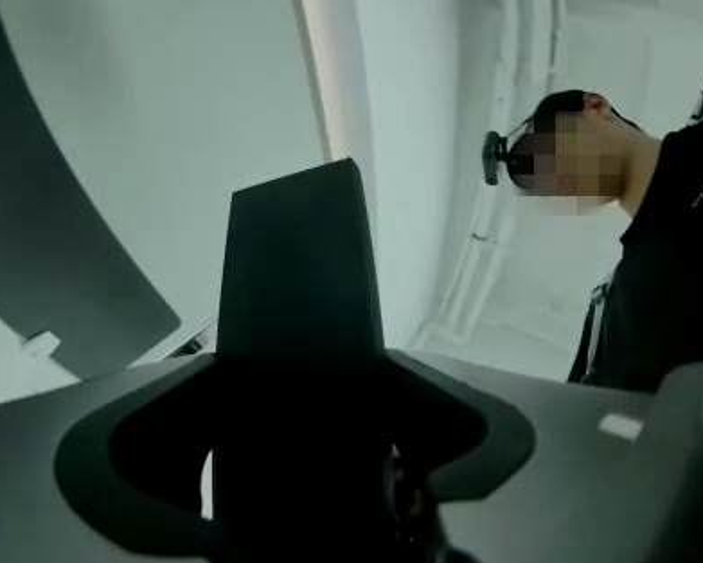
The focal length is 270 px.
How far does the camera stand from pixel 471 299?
9.303ft

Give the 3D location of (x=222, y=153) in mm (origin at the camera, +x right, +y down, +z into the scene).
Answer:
(-292, -287, 523)

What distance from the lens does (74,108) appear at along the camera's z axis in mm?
250

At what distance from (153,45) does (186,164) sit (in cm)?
25.2

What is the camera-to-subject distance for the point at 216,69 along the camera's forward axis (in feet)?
1.34

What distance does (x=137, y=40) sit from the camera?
264mm

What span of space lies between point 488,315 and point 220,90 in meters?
3.37

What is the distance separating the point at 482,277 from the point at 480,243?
41.4cm

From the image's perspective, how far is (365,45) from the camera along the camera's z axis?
1.831 ft

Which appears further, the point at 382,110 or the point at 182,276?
the point at 382,110

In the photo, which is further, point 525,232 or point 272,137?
point 525,232

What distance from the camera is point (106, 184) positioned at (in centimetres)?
36.1

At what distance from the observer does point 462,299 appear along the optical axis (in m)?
2.85

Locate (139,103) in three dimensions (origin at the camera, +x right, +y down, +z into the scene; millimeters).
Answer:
(-386, -317, 333)

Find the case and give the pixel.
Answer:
(295, 274)

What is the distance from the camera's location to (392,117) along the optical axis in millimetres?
813

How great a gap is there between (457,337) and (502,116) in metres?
2.35

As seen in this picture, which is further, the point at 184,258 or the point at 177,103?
the point at 184,258
